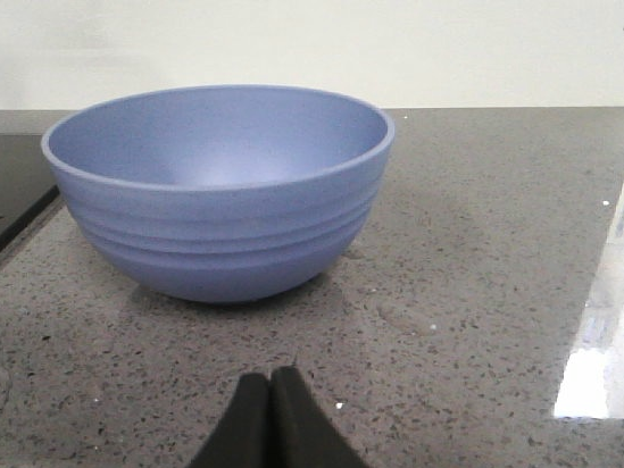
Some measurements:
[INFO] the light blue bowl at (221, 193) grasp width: 11.9 cm
